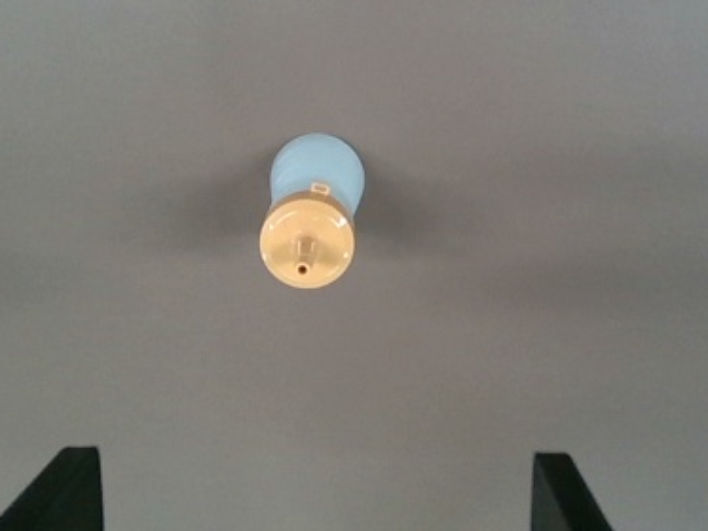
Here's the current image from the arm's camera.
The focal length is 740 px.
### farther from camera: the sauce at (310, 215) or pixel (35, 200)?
Pixel (35, 200) sits farther back.

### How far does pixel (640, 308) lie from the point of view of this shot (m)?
Its depth is about 0.600 meters.

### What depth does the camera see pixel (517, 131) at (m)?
0.548 meters from the camera.

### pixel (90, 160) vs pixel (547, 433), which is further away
Pixel (547, 433) is further.

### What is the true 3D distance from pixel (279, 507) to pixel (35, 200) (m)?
Close to 0.332 meters.

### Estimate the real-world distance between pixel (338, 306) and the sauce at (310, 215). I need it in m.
It's about 0.201 meters.

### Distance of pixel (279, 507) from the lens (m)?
I'd say 0.663 meters.

